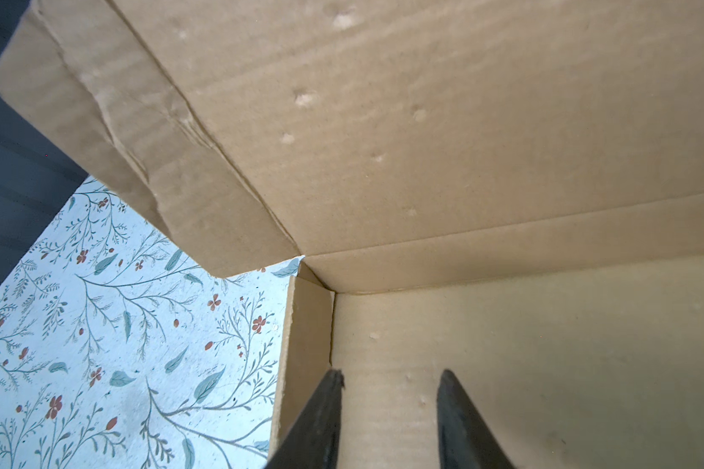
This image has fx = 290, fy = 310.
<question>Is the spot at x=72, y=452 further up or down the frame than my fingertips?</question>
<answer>down</answer>
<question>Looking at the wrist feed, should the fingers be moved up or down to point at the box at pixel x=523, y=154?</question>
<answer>up</answer>
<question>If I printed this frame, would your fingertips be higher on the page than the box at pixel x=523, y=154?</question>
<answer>no</answer>
